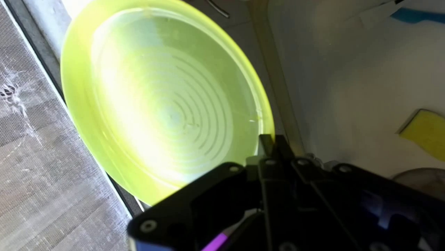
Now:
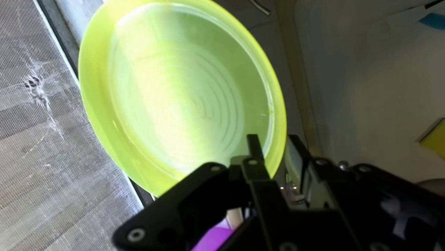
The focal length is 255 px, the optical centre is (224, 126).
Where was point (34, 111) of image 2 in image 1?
[10, 118]
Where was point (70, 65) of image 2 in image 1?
[46, 72]
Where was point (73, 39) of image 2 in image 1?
[48, 47]
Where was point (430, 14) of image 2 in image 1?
[400, 9]
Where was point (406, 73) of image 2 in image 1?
[382, 67]
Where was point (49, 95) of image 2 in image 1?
[25, 102]
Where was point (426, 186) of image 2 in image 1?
[408, 176]
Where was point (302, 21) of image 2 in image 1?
[275, 21]
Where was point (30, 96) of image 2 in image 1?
[6, 104]
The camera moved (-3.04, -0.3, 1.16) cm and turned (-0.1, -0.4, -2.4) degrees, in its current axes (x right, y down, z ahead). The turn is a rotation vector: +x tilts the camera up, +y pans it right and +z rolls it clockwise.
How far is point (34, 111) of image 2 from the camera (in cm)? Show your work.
Match in image 1: (10, 118)
Lens distortion: small
Corrected for the turn = (10, 118) rotated by (0.1, 0.4, 2.4) degrees = (14, 109)
Parallax in x = 14 - 34 = -20 px
Pixels from centre = 14 - 224 = -210 px
Depth = (focal length · move right - pixels from centre · move ahead) / parallax = (255 · (-3.04) - (-210) · 1.16) / (-20) = (-775.2 - (-243.6)) / (-20) = -531.6 / (-20) = 26.6 cm
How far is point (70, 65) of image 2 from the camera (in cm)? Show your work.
Match in image 1: (46, 72)
Lens distortion: small
Corrected for the turn = (46, 72) rotated by (0.1, 0.4, 2.4) degrees = (51, 64)
Parallax in x = 51 - 70 = -19 px
Pixels from centre = 51 - 224 = -173 px
Depth = (focal length · move right - pixels from centre · move ahead) / parallax = (255 · (-3.04) - (-173) · 1.16) / (-19) = (-775.2 - (-200.68)) / (-19) = -574.52 / (-19) = 30.2 cm
